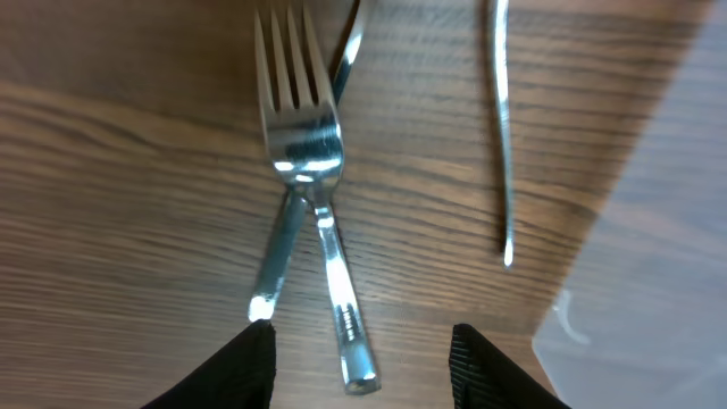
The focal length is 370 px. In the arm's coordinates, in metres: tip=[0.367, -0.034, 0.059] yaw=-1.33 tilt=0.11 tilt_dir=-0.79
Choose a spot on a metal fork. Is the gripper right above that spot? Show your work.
Metal fork: at (304, 143)
Going straight down, the gripper lands at: (347, 220)
Offset right in the image ≈ -0.015 m
Offset up in the image ≈ 0.038 m
Image right, in the arm's axes = (cos(yaw), sin(yaw)) = (cos(-1.33), sin(-1.33)) = (0.238, -0.971)
Image up, in the arm's axes = (-sin(yaw), cos(yaw)) = (0.971, 0.238)
Move = offset right × image right + offset up × image up = -0.015 × (0.238, -0.971) + 0.038 × (0.971, 0.238) = (0.033, 0.024) m
Target = tip + move = (0.367, -0.034) + (0.033, 0.024) = (0.400, -0.010) m
Distance to move = √(0.033² + 0.024²) = 0.041 m
Lined up (within 0.02 m)? 0.041 ≥ 0.02, so no
